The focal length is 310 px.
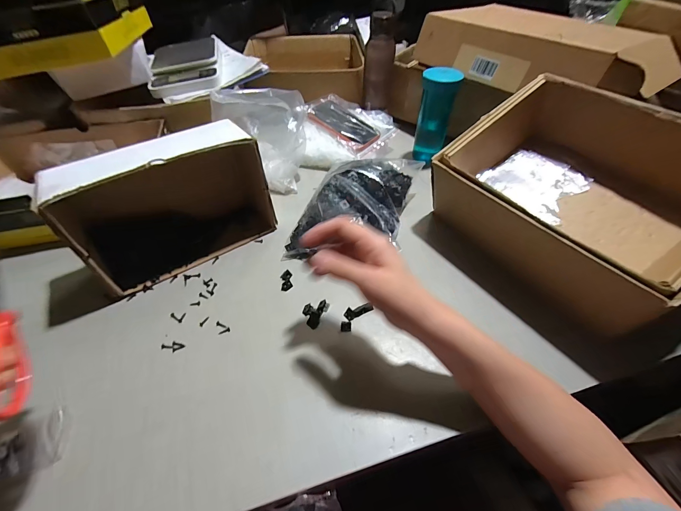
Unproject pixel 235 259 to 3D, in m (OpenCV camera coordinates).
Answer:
(-0.169, 0.007, 0.490)

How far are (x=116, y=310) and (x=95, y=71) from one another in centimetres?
49.6

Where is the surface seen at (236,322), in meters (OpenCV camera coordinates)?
(-0.141, 0.091, 0.414)

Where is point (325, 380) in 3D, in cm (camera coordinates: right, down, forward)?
(-1.7, 14.7, 35.9)

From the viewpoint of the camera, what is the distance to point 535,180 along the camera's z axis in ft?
1.594

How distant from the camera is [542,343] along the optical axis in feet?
1.297

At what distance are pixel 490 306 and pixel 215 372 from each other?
1.237 feet

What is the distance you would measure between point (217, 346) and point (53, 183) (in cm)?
26.4

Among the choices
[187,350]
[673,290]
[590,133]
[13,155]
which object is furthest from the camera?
[13,155]

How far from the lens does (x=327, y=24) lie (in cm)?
91.8

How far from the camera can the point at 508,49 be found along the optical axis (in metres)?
0.532

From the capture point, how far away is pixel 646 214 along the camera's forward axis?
420mm

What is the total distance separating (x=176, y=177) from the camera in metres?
0.435

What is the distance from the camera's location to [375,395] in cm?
35.0

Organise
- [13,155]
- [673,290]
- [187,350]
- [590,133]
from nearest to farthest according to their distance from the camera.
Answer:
[673,290], [187,350], [590,133], [13,155]

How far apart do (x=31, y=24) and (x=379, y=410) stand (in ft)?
2.390

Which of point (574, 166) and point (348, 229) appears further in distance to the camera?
point (574, 166)

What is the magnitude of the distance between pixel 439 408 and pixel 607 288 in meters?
0.228

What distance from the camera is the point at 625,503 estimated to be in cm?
24.7

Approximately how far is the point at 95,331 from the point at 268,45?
86.1 cm

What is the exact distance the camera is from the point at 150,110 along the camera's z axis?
1.951 ft

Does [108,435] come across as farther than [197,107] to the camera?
No

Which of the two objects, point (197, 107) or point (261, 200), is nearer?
point (261, 200)
